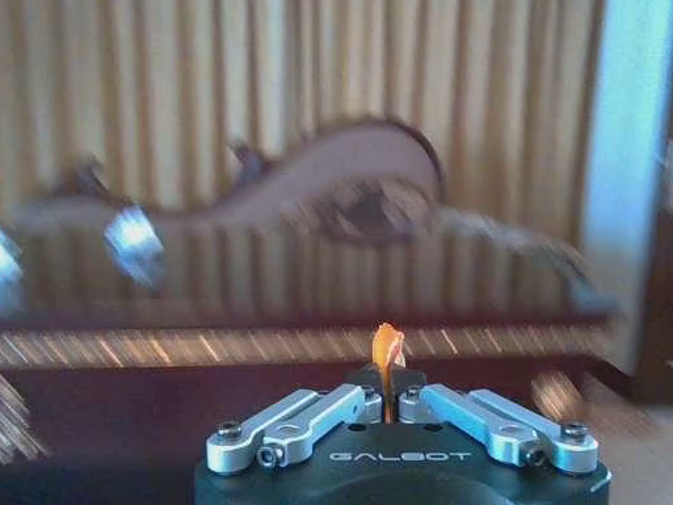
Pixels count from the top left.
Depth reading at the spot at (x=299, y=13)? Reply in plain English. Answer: The distance between the lens and the spot at (x=299, y=13) is 2.40 m.
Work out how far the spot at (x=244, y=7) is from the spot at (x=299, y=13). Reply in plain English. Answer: The straight-line distance between the spot at (x=244, y=7) and the spot at (x=299, y=13) is 0.25 m.
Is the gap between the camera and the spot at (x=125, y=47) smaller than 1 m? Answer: no
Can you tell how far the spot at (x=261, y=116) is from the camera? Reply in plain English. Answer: From the lens, the spot at (x=261, y=116) is about 2.45 m away.
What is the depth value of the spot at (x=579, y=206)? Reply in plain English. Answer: The spot at (x=579, y=206) appears at a camera distance of 2.67 m.
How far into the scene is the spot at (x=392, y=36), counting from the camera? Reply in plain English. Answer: From where the picture was taken, the spot at (x=392, y=36) is about 2.48 m away.
